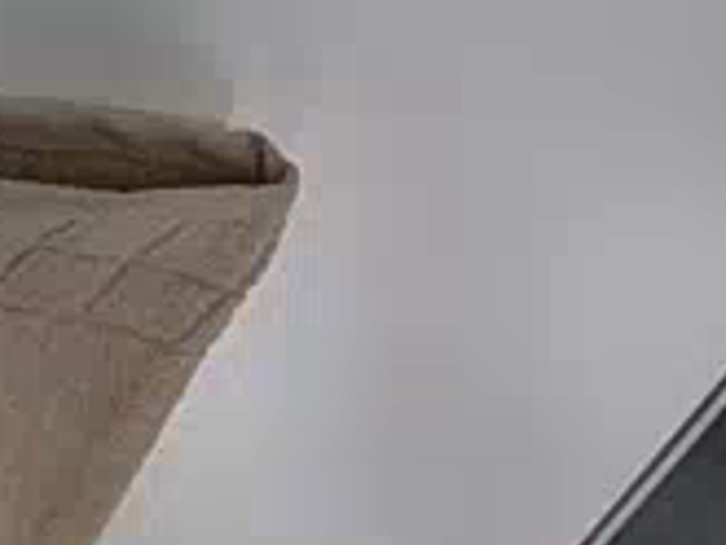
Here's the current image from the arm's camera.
What depth would a depth sensor at the camera report for the surface at 327,63 in inches? Round it.
Answer: 11
Depth estimate for the surface at 561,454, please. Answer in inches. Round it.
Answer: 22
Determine whether the surface at 671,542 or the surface at 151,90 is closer to the camera.
Answer: surface at 151,90
Depth estimate for the surface at 301,98, please. Answer in inches. Round it.
Answer: 11
